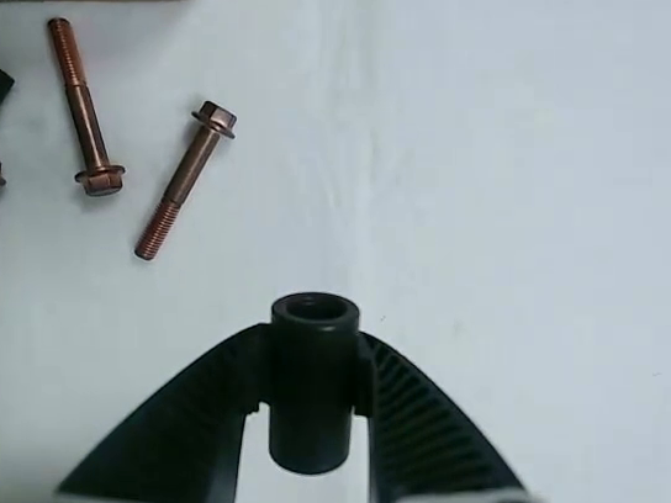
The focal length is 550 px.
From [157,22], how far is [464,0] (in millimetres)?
133

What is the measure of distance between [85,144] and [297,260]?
0.10m

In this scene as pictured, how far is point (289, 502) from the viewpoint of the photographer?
0.26 metres

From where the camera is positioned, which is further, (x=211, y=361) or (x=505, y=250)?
(x=505, y=250)

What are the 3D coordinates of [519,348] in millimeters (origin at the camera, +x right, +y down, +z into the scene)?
(87, 46, 264)

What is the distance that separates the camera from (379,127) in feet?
0.82

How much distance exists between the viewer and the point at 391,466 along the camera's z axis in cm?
8.9

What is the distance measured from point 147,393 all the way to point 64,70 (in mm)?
143

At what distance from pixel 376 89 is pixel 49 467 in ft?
0.74

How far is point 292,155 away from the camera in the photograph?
0.25 metres

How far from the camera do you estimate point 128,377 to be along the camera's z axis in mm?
249

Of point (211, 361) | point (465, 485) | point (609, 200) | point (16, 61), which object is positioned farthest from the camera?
point (609, 200)

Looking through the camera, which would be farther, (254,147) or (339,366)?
(254,147)

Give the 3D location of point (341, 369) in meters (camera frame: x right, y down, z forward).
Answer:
(0.001, 0.027, 0.126)

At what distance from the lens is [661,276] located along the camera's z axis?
0.27m

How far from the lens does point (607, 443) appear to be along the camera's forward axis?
0.27 m

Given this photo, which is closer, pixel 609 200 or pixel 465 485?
pixel 465 485

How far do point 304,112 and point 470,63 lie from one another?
0.08 meters

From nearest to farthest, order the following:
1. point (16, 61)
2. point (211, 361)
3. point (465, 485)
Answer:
point (465, 485)
point (211, 361)
point (16, 61)

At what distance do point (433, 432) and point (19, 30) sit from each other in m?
0.24

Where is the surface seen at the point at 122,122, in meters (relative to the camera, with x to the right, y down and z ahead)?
(-0.092, -0.055, 0.241)

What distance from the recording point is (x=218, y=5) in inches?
9.46

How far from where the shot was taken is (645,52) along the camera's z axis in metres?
0.26
